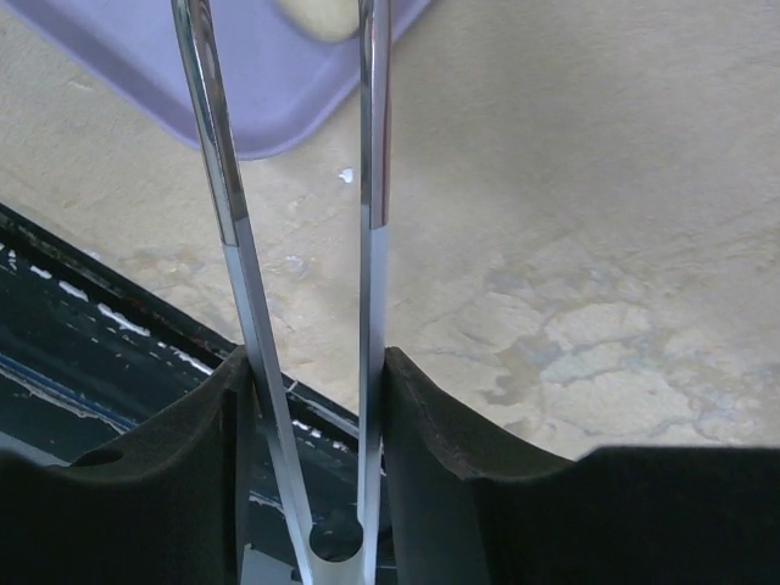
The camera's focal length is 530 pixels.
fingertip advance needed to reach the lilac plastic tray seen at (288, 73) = 3.3 inches
